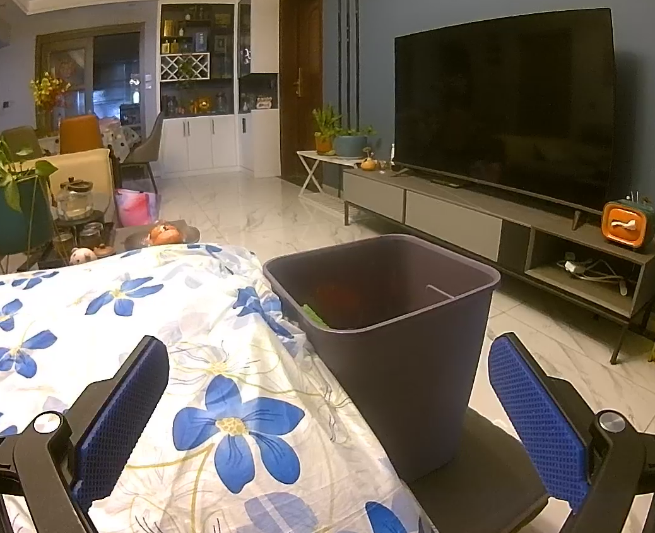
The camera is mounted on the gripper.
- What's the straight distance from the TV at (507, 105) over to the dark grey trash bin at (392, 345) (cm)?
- That's roughly 166.6 cm.
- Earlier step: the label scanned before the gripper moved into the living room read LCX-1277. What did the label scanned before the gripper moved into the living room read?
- The scanned label read LCX-1277.
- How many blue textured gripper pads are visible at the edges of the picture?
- Two pads
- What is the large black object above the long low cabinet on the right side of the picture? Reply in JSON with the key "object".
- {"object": "television"}
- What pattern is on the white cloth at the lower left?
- The white cloth has a pattern of blue flowers.
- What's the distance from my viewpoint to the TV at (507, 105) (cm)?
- Estimated at 157.9 cm.
